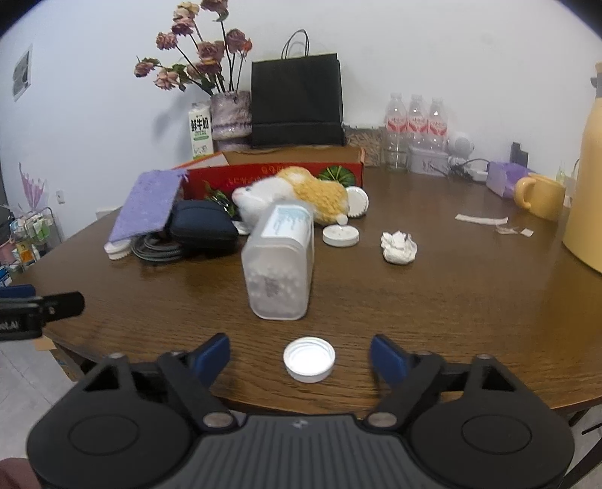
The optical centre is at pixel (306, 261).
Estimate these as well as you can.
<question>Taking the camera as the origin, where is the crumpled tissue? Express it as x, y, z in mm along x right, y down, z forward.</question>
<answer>[95, -23, 260]</answer>
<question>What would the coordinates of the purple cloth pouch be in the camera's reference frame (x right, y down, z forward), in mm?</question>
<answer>[-212, -92, 341]</answer>
